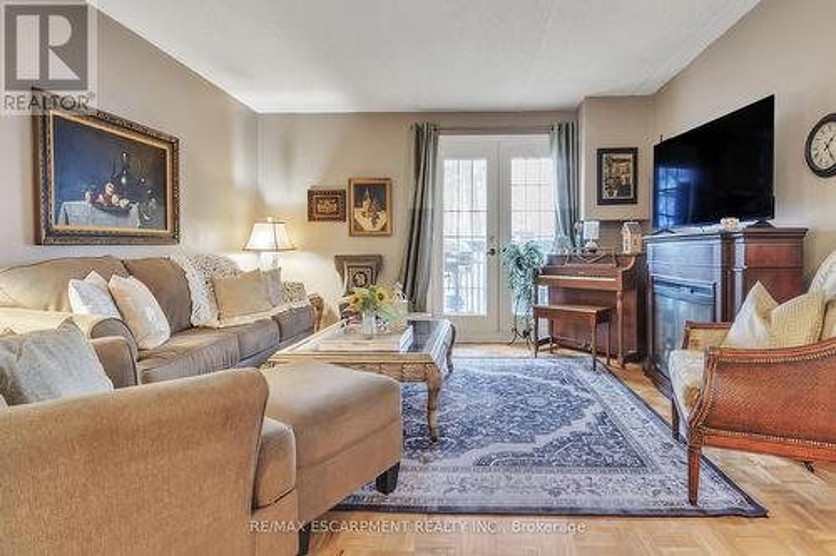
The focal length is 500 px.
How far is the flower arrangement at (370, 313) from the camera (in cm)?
291.6
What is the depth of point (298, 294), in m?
4.578
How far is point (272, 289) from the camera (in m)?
4.242
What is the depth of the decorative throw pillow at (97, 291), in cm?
249.2
